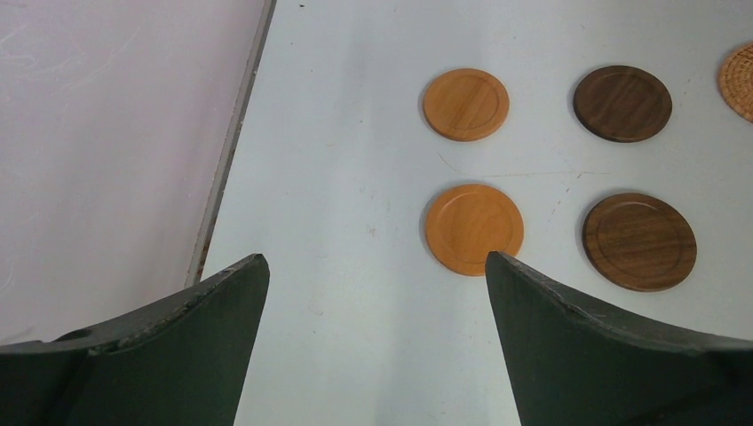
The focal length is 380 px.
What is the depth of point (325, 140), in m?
0.421
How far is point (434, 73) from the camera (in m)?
0.432
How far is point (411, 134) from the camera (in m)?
0.408
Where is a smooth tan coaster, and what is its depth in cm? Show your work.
Location: (474, 221)
Edges: (432, 253), (514, 202)
Size in the image = √((514 − 432)² + (253 − 202)²) = 97 px
Physical size ≈ 9.1 cm
Depth = focal length × physical size ÷ size in the image = 380 × 9.1 ÷ 97 = 35.6 cm
